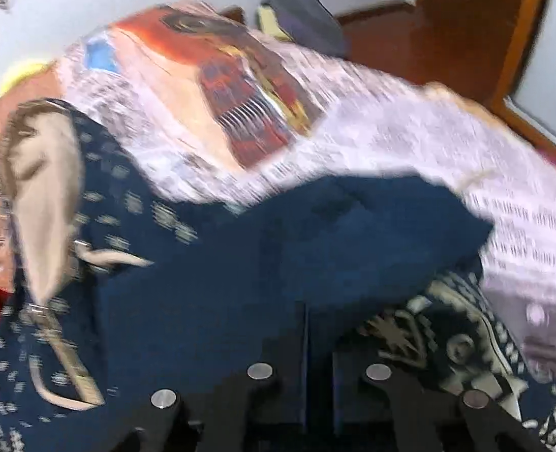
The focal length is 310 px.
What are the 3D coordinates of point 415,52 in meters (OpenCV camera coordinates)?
(0.643, -0.862, 1.250)

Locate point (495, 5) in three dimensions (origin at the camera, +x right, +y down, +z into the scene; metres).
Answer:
(1.049, -1.155, 0.991)

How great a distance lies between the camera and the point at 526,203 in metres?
0.164

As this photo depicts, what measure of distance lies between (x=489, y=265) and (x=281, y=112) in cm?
23.9

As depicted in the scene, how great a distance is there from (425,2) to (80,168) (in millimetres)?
2037

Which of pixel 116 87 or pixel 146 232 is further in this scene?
pixel 116 87

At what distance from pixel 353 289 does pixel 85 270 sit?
0.150 metres

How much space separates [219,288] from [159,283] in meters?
0.032

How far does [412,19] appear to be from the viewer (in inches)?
58.62

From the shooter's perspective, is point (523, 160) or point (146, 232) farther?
point (523, 160)

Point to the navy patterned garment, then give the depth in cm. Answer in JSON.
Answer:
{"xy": [197, 271], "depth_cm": 14.4}

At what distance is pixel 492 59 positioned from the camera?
1182 millimetres

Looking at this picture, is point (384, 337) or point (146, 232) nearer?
point (384, 337)

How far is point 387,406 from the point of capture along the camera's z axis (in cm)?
6.4

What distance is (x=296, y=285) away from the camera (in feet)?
0.432

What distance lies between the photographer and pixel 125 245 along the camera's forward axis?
160 mm

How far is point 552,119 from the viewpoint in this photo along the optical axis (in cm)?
71.2

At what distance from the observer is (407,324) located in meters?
0.111
